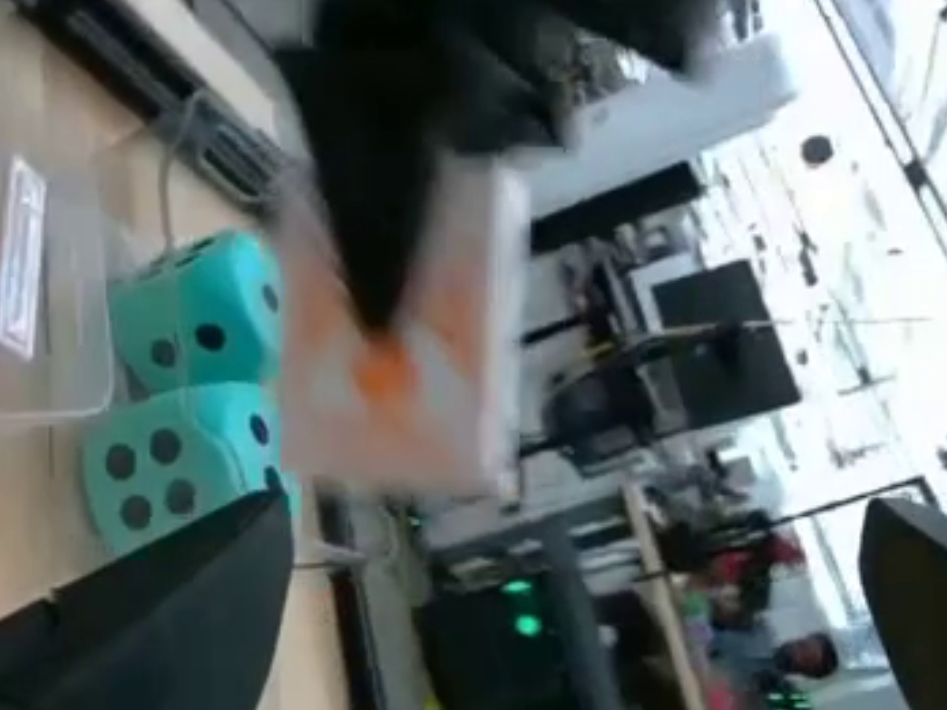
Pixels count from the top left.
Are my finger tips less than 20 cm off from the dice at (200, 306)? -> no
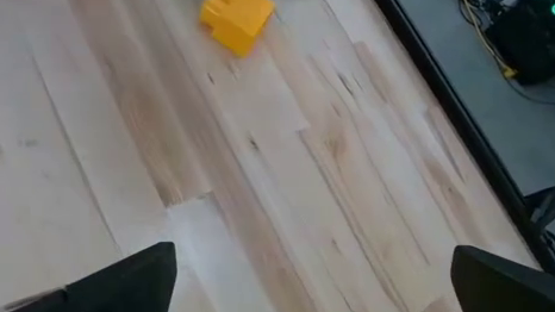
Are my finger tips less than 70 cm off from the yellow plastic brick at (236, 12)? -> yes
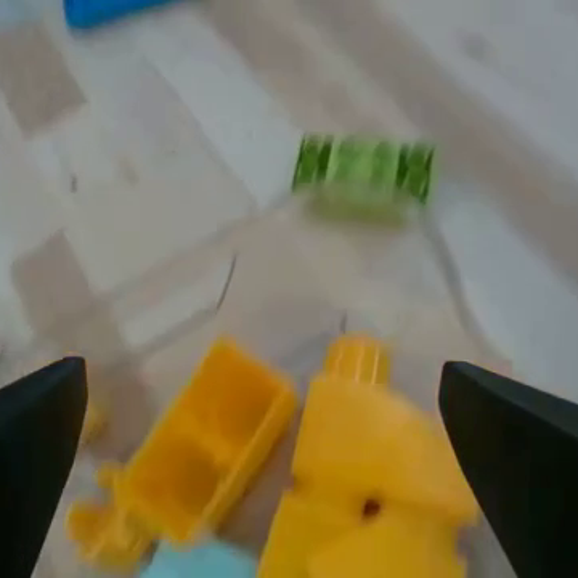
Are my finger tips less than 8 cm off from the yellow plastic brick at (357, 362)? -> no
